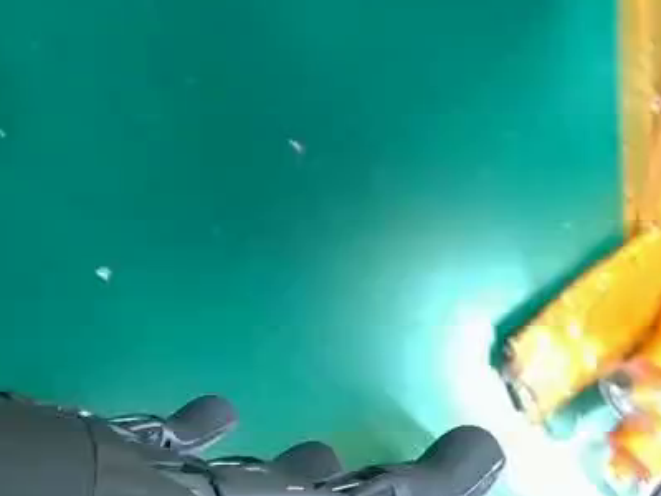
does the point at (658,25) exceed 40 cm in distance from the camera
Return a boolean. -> false
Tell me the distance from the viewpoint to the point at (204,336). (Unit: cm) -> 30.0 cm
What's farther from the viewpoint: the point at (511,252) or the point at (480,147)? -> the point at (511,252)
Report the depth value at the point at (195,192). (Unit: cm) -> 26.0 cm
